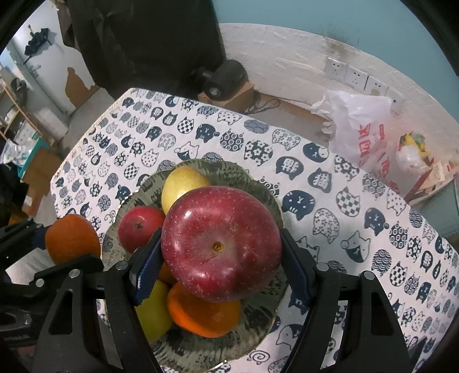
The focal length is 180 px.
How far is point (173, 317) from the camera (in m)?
0.12
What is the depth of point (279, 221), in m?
0.14
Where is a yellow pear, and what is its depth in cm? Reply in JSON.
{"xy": [183, 183], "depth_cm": 18.4}
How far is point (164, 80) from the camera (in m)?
0.59
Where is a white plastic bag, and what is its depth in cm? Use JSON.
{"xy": [358, 129], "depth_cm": 41.8}
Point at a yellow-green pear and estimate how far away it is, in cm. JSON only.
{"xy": [153, 312], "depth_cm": 12.0}
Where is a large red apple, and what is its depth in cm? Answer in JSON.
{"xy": [221, 244], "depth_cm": 8.1}
